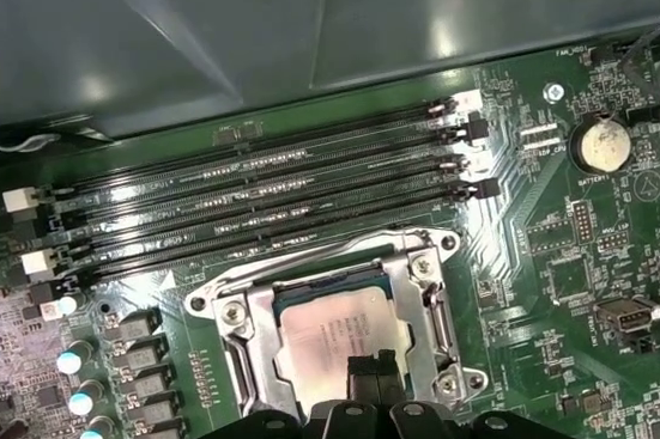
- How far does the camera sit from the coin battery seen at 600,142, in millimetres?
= 177
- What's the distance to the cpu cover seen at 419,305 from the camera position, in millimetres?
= 173
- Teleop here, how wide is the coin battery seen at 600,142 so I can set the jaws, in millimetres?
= 23
